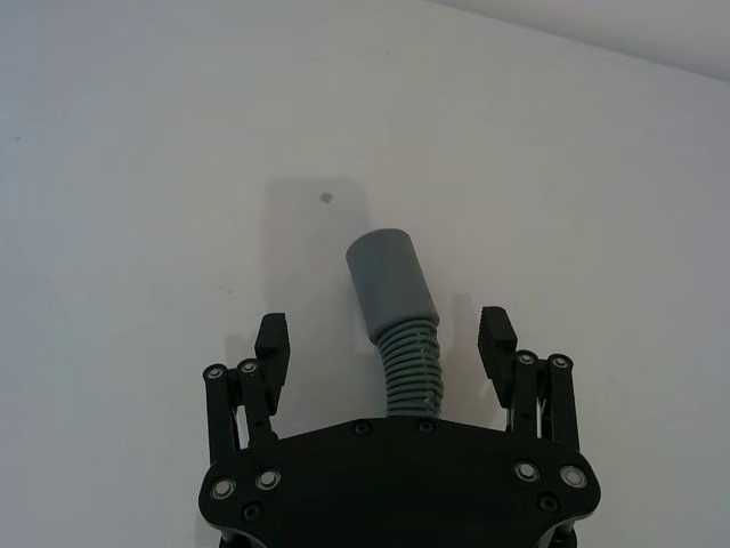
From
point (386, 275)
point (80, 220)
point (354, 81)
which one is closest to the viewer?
point (386, 275)

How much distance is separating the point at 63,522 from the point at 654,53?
0.371 meters

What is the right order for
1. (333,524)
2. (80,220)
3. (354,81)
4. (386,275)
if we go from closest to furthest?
(333,524) < (386,275) < (80,220) < (354,81)

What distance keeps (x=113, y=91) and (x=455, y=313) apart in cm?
20.2

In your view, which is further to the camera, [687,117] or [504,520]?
[687,117]

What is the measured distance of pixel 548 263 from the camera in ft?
0.639

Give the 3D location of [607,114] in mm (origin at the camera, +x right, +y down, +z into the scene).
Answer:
(124, -82, 230)

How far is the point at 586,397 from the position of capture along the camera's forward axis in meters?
0.173

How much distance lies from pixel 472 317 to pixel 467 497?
9.5 cm

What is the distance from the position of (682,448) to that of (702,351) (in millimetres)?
41

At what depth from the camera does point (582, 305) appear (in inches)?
7.37

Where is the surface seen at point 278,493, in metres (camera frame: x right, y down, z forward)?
(-0.020, 0.049, 0.100)

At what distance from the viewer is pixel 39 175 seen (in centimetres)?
20.4

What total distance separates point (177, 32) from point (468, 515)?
270 mm

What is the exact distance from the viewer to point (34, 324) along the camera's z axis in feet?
0.579

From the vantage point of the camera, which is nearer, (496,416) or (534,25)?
(496,416)

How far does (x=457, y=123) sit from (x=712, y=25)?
16.5 centimetres

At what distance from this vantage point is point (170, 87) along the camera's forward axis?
0.750ft

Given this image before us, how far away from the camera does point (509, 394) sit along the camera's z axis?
145 mm

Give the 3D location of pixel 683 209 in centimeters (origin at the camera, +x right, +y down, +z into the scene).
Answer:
(14.8, -3.0, 20.7)

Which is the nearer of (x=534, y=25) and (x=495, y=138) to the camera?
(x=495, y=138)

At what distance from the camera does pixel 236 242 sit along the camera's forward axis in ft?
0.636

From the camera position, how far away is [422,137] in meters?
0.221
